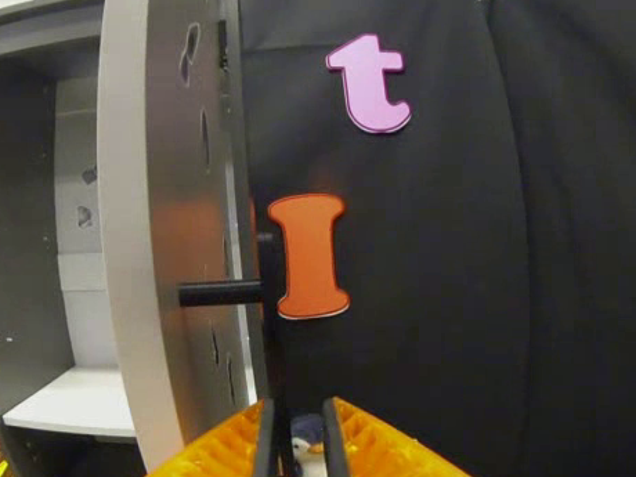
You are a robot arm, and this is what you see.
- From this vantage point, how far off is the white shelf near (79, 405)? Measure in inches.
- 20.9 in.
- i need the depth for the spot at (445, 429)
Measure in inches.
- 36.0 in.
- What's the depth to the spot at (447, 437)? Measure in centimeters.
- 91.4 cm.
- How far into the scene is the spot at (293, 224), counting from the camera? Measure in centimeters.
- 90.3 cm.
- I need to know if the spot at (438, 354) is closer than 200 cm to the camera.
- Yep.
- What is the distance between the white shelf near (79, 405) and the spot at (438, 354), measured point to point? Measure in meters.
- 0.704 m.
